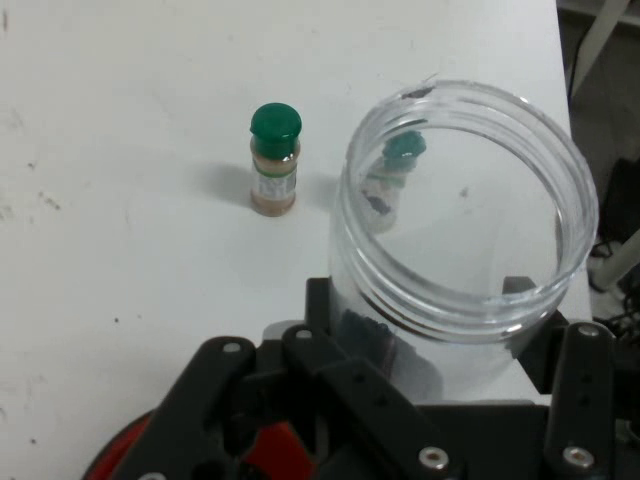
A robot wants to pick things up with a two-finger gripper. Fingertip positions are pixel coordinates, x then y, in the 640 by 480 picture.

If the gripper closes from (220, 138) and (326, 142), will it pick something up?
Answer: Yes

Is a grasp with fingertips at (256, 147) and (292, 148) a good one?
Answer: No

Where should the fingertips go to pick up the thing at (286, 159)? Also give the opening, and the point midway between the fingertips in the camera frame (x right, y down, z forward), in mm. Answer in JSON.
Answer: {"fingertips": [[235, 144], [312, 151]], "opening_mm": 58, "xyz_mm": [-35, -70, 459]}

